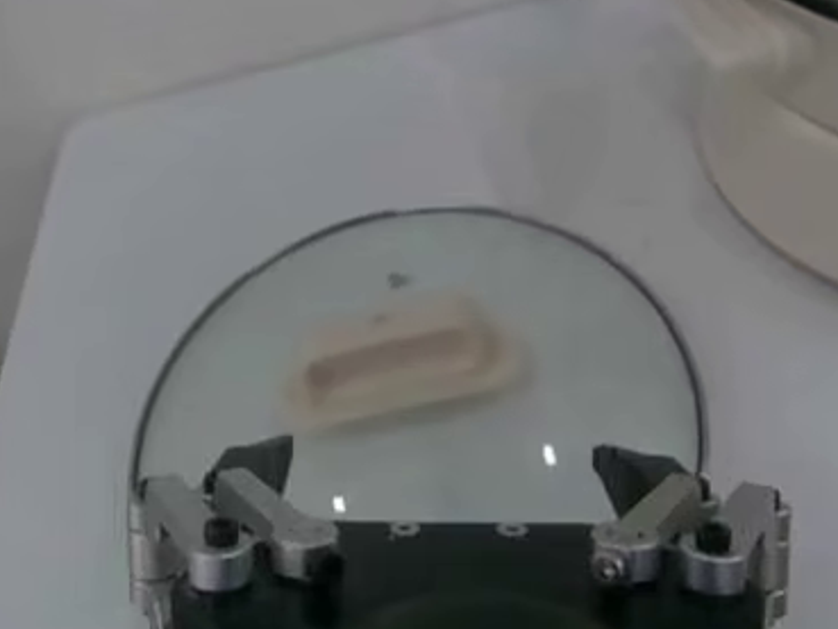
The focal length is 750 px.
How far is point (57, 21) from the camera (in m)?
0.555
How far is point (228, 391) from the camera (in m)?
0.391
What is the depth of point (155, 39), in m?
0.580
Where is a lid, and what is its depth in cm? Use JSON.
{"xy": [443, 341], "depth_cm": 34.2}
